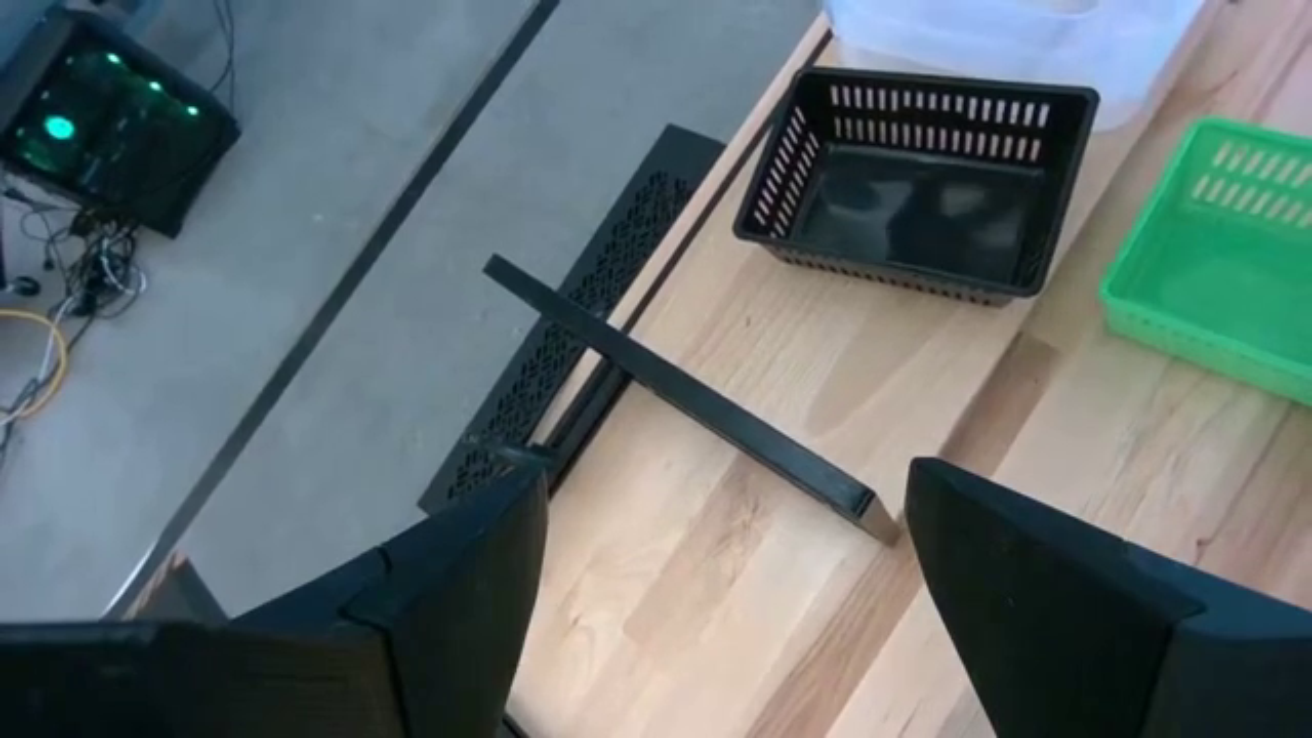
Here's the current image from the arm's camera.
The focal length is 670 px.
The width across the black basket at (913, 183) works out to 11.3 cm.
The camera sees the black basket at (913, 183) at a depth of 40.0 cm.
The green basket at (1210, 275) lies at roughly 36.5 cm from the camera.
